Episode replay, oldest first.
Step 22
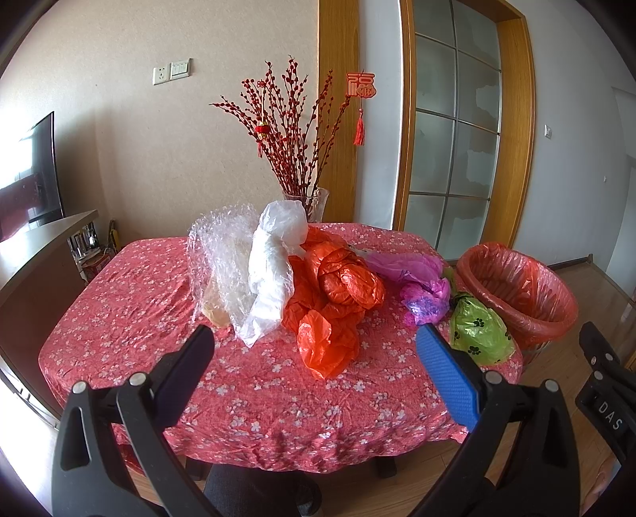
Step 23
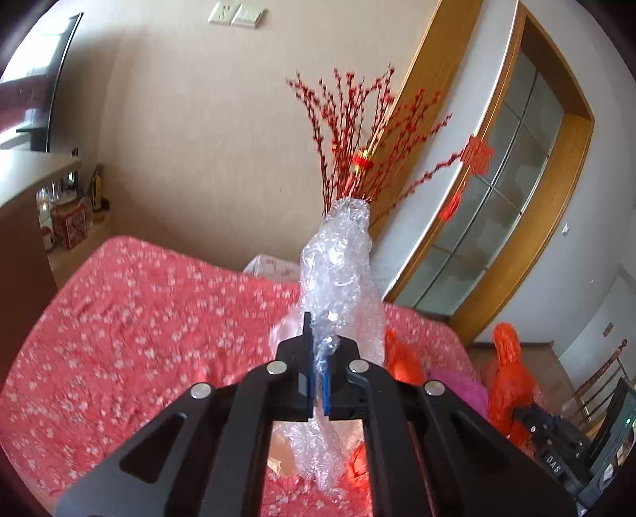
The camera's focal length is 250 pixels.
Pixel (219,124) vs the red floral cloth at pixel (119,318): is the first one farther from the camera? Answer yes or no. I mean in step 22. yes
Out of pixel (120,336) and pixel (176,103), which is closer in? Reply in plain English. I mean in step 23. Pixel (120,336) is the nearer one.
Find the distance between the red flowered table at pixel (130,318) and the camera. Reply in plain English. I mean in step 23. It's 22.0 centimeters away.
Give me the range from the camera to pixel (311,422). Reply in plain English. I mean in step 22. Close to 17.8 centimeters.
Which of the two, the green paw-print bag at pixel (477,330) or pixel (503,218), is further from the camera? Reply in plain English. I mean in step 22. That's pixel (503,218).
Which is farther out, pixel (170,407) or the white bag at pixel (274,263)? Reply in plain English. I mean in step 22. The white bag at pixel (274,263) is more distant.
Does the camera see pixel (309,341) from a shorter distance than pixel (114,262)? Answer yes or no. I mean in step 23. yes
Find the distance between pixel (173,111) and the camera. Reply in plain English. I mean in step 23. I'd say 59.4 centimeters.
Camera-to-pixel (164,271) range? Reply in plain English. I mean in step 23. I'd say 30.1 centimeters.
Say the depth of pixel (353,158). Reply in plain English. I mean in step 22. 91.5 centimeters or so.
